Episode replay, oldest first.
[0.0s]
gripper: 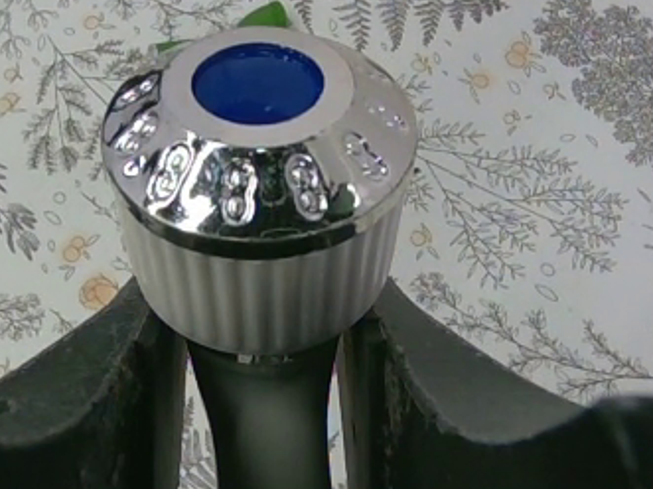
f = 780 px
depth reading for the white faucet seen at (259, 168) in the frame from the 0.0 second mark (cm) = 8
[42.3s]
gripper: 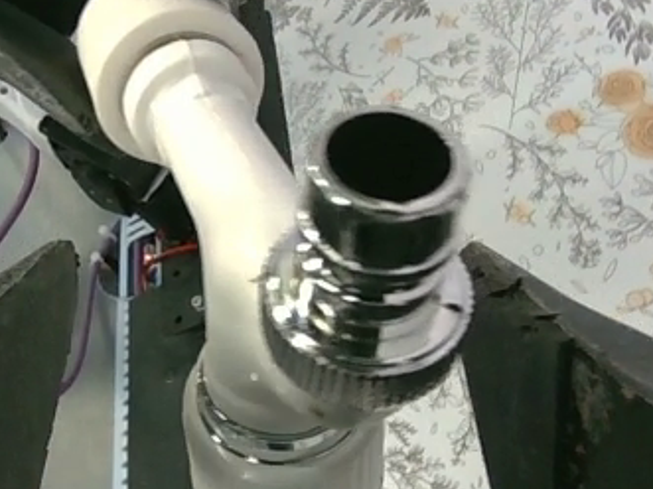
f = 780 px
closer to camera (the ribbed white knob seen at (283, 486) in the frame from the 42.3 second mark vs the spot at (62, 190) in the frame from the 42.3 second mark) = ribbed white knob seen at (283, 486) in the frame from the 42.3 second mark
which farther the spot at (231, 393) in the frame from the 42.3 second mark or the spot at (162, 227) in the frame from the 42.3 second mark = spot at (162, 227) in the frame from the 42.3 second mark
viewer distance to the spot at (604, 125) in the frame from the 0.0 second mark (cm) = 40
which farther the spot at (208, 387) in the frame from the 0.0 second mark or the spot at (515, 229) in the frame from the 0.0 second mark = spot at (515, 229) in the frame from the 0.0 second mark
